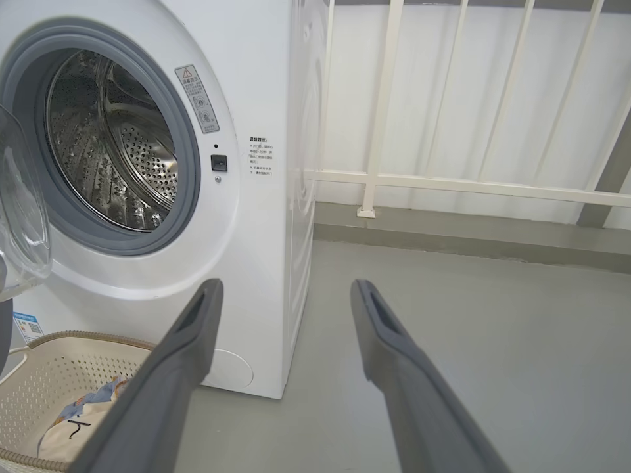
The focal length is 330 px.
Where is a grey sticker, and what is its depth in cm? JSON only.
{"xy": [198, 98], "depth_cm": 38.8}
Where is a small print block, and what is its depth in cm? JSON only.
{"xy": [261, 157], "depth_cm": 38.6}
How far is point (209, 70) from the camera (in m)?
0.37
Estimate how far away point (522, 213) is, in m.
1.18
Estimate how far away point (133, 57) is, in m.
0.38
